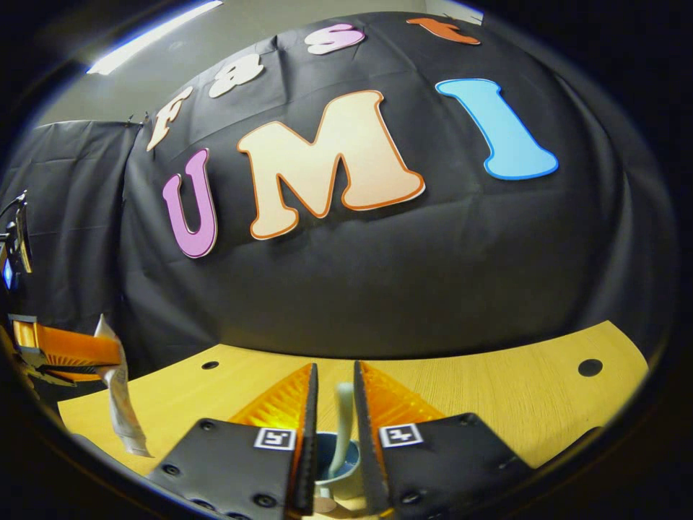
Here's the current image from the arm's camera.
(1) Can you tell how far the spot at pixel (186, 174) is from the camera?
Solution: 539 mm
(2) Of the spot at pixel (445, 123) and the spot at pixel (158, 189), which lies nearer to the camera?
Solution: the spot at pixel (445, 123)
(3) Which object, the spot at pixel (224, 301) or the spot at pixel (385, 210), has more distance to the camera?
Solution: the spot at pixel (224, 301)
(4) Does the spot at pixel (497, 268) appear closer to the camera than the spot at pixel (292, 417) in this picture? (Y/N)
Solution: N
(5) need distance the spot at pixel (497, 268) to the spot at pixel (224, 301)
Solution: 660 mm
